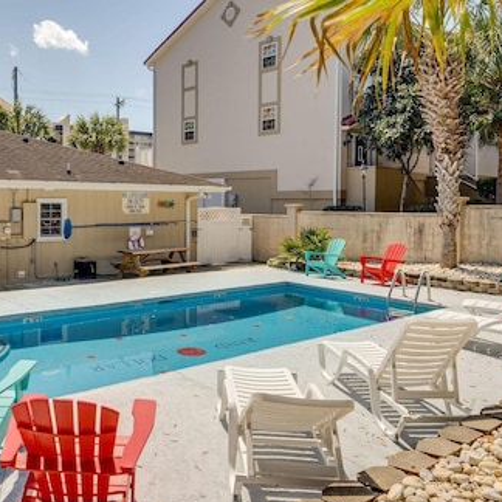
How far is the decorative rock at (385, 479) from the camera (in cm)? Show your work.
Edge pixels: (361, 471), (398, 482)
Real size ≈ 26.2 cm
Size in pixels = √((398 - 361)² + (482 - 471)²) = 39 px
Focal length ≈ 590 px
Depth = focal length × real size / size in pixels = 590 × 26.2 / 39 = 396.4 cm
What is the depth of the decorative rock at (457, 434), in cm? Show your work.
Edge pixels: (440, 430), (478, 438)
Real size ≈ 30.8 cm
Size in pixels = √((478 - 440)² + (438 - 430)²) = 39 px
Depth = focal length × real size / size in pixels = 590 × 30.8 / 39 = 465.9 cm
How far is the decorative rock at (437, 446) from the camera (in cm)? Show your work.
Edge pixels: (418, 440), (456, 452)
Real size ≈ 29.3 cm
Size in pixels = √((456 - 418)² + (452 - 440)²) = 40 px
Depth = focal length × real size / size in pixels = 590 × 29.3 / 40 = 432.2 cm
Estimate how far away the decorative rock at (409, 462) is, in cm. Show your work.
Edge pixels: (389, 456), (431, 466)
Real size ≈ 30.7 cm
Size in pixels = √((431 - 389)² + (466 - 456)²) = 43 px
Depth = focal length × real size / size in pixels = 590 × 30.7 / 43 = 421.2 cm
